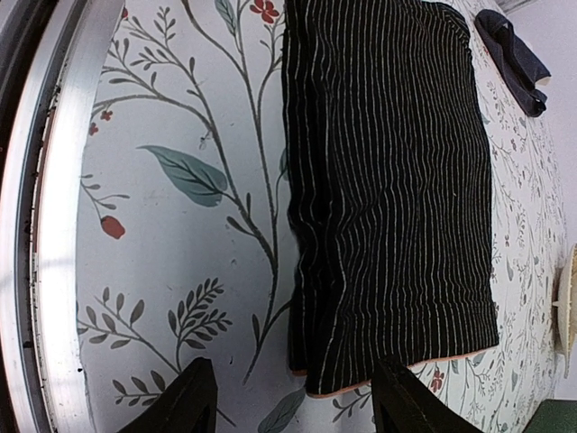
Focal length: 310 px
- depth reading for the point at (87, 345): 7.7 centimeters
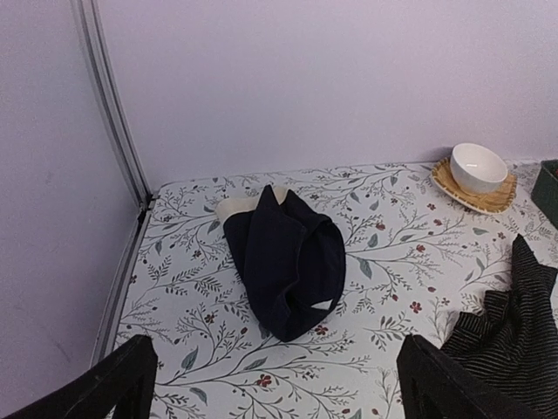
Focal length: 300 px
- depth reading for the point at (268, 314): 32.3 centimeters
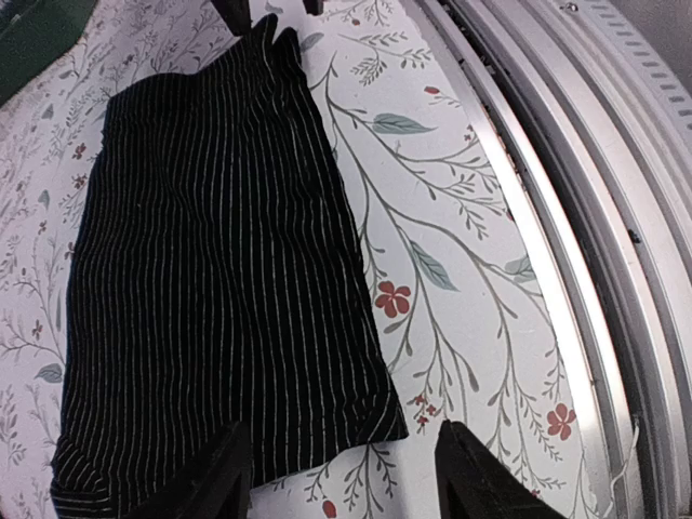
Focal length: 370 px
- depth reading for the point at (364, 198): 17.6 centimeters
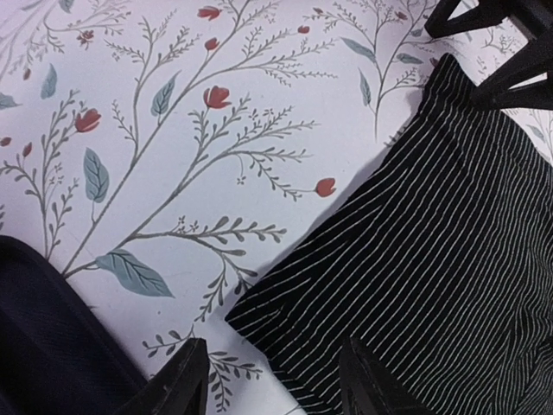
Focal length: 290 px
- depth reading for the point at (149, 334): 11.4 centimeters
